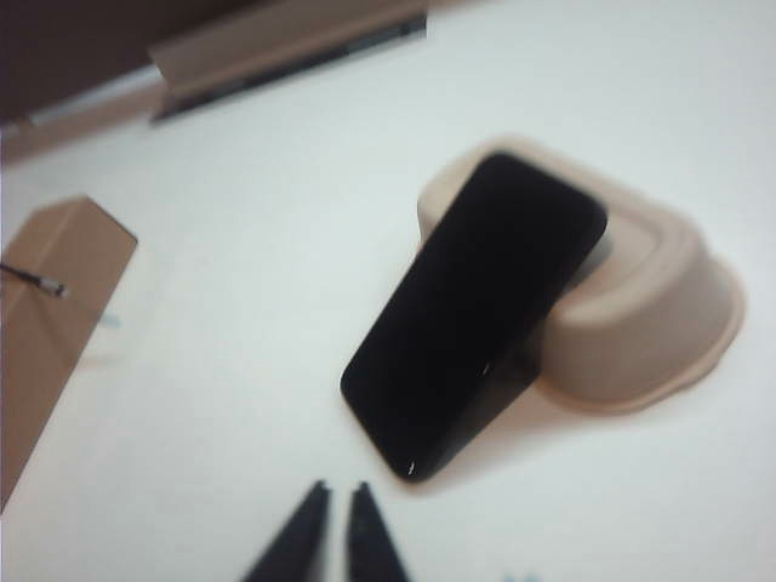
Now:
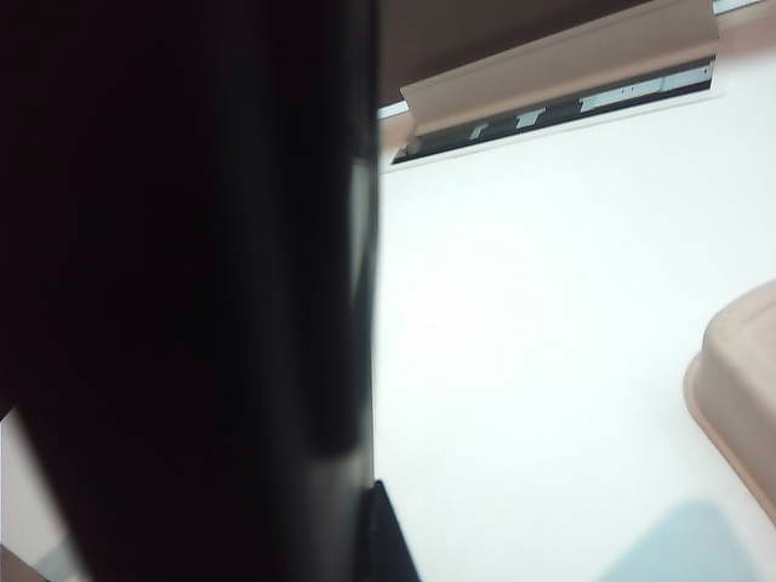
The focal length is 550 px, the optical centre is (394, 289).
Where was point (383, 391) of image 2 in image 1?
[155, 340]
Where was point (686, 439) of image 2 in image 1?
hidden
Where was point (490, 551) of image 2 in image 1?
[268, 442]
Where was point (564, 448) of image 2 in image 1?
[326, 340]
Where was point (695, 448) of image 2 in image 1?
hidden
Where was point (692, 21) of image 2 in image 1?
out of view
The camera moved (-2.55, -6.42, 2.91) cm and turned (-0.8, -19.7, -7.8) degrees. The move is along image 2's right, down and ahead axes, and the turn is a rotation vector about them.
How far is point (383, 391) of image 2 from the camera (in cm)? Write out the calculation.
In image 1: (155, 340)
Lens distortion: small
Without the rotation = (155, 340) rotated by (0.8, 19.7, 7.8) degrees = (353, 310)
Disparity in y = 310 - 391 = -81 px
Pixels from centre = 310 - 289 = 21 px
Depth = (focal length × move down - pixels from centre × move ahead) / disparity = (550 × (-6.42) - 21 × 2.91) / (-81) = (-3531 - 61.11) / (-81) = -3592.11 / (-81) = 44.3 cm
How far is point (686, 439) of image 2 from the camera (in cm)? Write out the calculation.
In image 1: hidden, so can't triangulate
Depth by eye ≈ 30.0 cm
